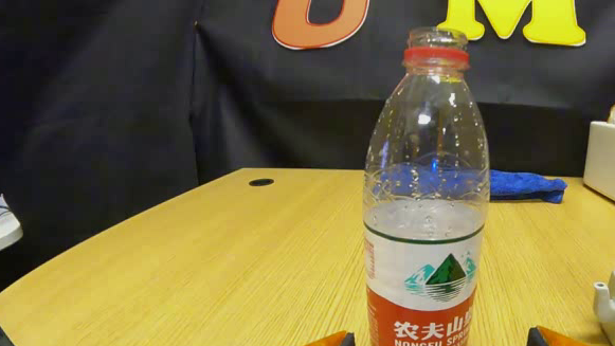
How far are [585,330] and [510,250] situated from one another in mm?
158

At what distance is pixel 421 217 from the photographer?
129 mm

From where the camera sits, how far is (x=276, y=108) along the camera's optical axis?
0.849m

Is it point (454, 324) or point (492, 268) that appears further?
point (492, 268)

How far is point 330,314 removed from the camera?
25.7 centimetres

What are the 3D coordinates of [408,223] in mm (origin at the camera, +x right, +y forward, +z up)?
(41, 132, -24)

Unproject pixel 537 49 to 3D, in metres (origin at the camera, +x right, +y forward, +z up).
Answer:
(0.465, 0.571, 0.330)

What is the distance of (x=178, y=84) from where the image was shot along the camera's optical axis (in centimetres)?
90.1

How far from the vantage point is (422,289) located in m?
0.135

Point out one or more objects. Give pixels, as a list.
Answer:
- water bottle (422, 216)

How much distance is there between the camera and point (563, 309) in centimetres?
19.6

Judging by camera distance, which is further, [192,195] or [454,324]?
[192,195]

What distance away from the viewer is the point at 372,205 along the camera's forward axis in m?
0.145

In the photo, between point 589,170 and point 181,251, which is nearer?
point 181,251

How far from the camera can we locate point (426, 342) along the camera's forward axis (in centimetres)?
14.1

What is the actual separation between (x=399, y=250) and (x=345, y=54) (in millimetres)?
713

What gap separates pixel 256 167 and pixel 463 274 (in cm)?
82.8

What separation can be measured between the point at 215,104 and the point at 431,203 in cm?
89.6
